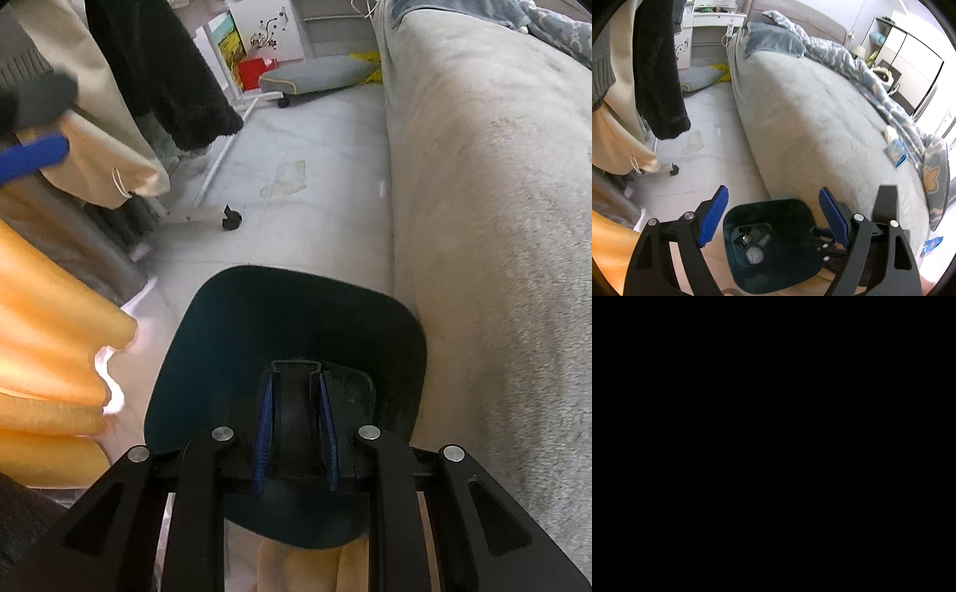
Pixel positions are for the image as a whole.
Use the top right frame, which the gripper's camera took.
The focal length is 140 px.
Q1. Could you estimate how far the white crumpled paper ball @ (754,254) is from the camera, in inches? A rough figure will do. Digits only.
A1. 17

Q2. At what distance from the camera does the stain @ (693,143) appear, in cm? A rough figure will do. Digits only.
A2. 66

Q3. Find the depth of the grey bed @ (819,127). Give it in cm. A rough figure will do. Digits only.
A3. 32

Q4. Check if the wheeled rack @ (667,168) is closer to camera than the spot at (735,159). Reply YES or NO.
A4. YES

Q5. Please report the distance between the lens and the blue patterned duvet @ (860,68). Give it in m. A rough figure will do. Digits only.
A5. 0.68

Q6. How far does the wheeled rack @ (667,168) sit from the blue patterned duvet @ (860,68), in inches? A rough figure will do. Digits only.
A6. 49

